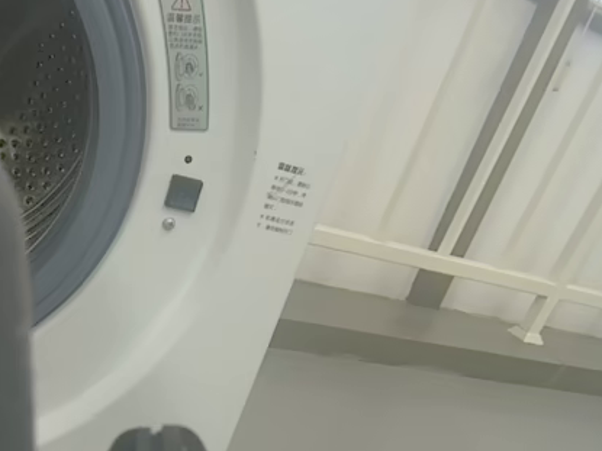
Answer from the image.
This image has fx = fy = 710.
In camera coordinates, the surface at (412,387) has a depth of 158 cm.
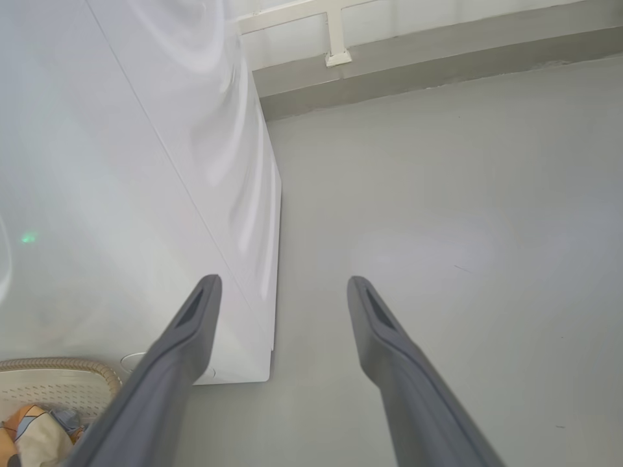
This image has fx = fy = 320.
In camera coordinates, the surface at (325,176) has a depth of 74 cm.
